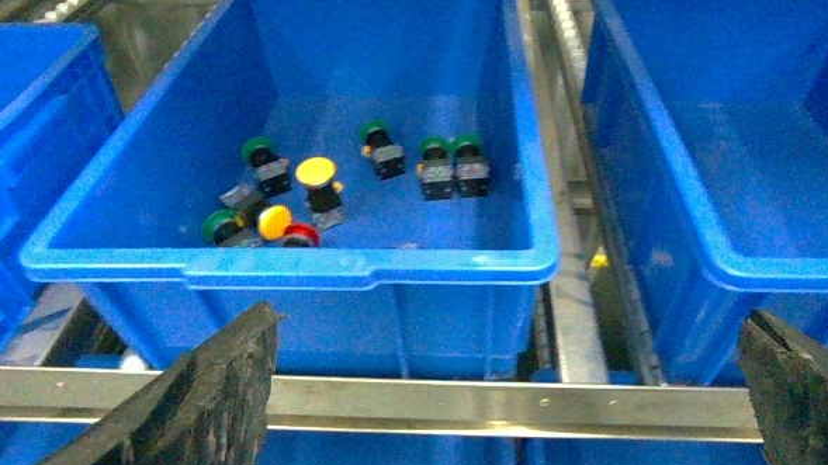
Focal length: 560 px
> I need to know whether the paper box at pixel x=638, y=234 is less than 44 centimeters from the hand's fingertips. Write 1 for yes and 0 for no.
No paper box in view, so I can't say.
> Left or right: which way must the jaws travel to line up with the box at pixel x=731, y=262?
Right
